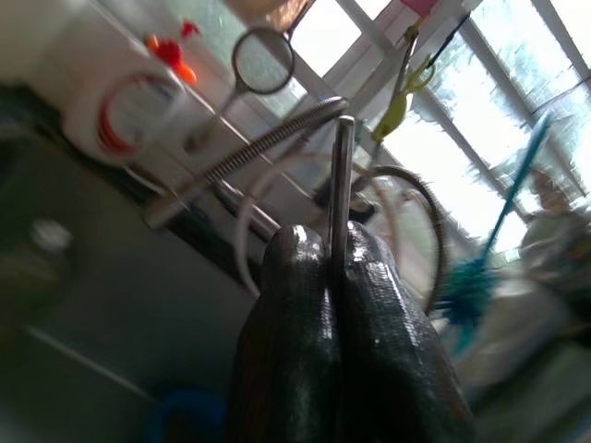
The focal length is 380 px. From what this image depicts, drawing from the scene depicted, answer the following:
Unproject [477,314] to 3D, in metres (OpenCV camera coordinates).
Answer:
(0.198, 0.108, 0.400)

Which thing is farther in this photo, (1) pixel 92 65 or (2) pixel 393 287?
(1) pixel 92 65

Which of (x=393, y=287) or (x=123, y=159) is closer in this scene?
(x=393, y=287)

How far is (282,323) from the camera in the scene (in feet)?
0.198

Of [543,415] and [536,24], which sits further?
[536,24]

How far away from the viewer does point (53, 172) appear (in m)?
0.387

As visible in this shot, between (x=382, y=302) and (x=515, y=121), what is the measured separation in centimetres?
70.0

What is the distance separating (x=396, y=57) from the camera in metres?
0.482

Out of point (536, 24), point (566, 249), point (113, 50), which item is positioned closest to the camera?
point (113, 50)

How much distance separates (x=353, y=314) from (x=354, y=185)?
0.433 m

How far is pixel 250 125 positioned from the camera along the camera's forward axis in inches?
19.72

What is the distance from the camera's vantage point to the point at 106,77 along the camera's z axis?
38.1 cm

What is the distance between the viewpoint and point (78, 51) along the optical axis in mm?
407

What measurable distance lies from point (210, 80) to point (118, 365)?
39.4 centimetres

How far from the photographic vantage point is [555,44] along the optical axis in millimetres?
597

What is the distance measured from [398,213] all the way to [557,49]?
0.416 m

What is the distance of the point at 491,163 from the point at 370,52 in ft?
1.014

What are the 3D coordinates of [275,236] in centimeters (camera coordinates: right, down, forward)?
(-0.5, 0.5, 8.7)

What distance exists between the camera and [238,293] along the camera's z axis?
0.472 meters

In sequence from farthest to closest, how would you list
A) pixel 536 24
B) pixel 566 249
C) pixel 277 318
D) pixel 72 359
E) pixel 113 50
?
pixel 536 24 → pixel 566 249 → pixel 72 359 → pixel 113 50 → pixel 277 318

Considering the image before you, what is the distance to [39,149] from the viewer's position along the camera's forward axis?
14.84 inches

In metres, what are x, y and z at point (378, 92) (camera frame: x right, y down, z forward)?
(0.107, -0.167, 0.493)

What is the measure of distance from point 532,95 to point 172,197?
0.629m
